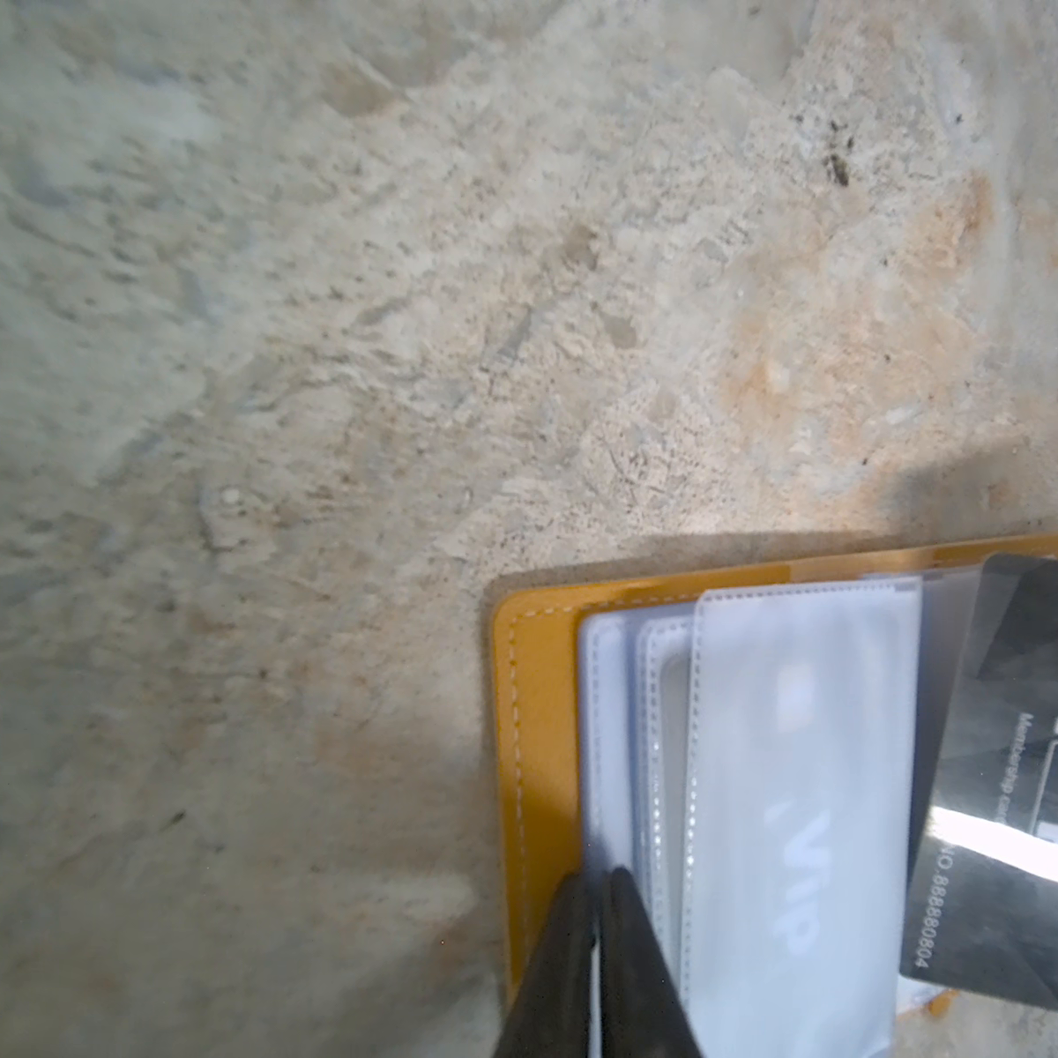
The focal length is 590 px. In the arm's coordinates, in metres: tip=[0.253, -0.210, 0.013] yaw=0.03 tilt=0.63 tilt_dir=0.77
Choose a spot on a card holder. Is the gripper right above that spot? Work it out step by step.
Card holder: at (542, 733)
Spot straight below the gripper: (593, 883)
Offset right in the picture ~ -0.010 m
Offset up in the picture ~ 0.026 m
Picture right, in the arm's axes = (cos(yaw), sin(yaw)) = (cos(0.03), sin(0.03)) = (1.000, 0.030)
Picture up, in the arm's axes = (-sin(yaw), cos(yaw)) = (-0.030, 1.000)
Move = offset right * picture right + offset up * picture up = -0.010 * (1.000, 0.030) + 0.026 * (-0.030, 1.000) = (-0.011, 0.026) m
New position = tip + move = (0.253, -0.210) + (-0.011, 0.026) = (0.242, -0.184) m
Distance to move = sqrt((-0.011)**2 + 0.026**2) = 0.028 m
Lined up (within 0.02 m)? 0.028 >= 0.02, so no
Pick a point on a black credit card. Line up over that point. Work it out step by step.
Black credit card: at (1040, 695)
Spot straight below the gripper: (593, 883)
Offset right in the picture ~ 0.089 m
Offset up in the picture ~ 0.022 m
Picture right, in the arm's axes = (cos(yaw), sin(yaw)) = (cos(0.03), sin(0.03)) = (1.000, 0.030)
Picture up, in the arm's axes = (-sin(yaw), cos(yaw)) = (-0.030, 1.000)
Move = offset right * picture right + offset up * picture up = 0.089 * (1.000, 0.030) + 0.022 * (-0.030, 1.000) = (0.088, 0.025) m
New position = tip + move = (0.253, -0.210) + (0.088, 0.025) = (0.341, -0.185) m
Distance to move = sqrt(0.088**2 + 0.025**2) = 0.091 m
Lined up already (within 0.02 m)? 0.091 >= 0.02, so no
